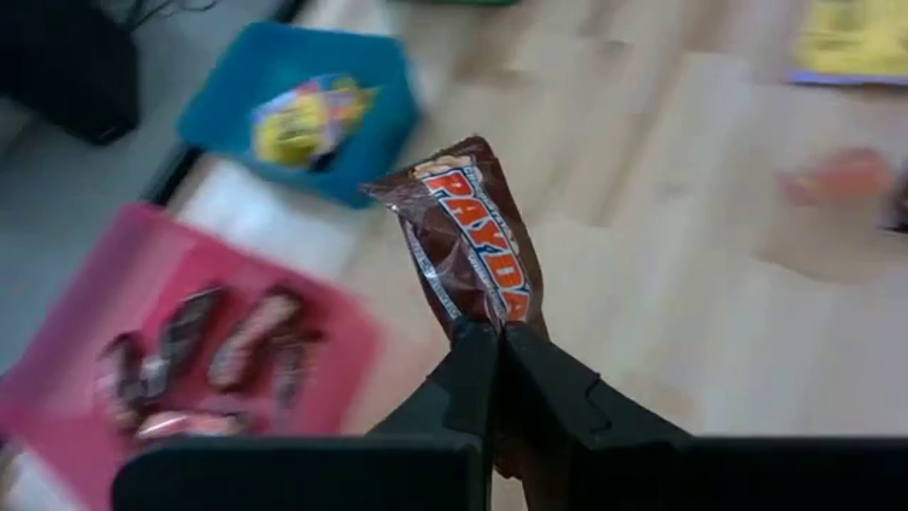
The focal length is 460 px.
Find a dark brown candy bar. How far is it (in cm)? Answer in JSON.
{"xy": [278, 307], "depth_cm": 33.3}
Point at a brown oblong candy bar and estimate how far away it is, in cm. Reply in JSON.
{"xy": [449, 198], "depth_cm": 12.0}
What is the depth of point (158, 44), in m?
2.243
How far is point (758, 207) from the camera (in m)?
0.280
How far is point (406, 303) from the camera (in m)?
0.334
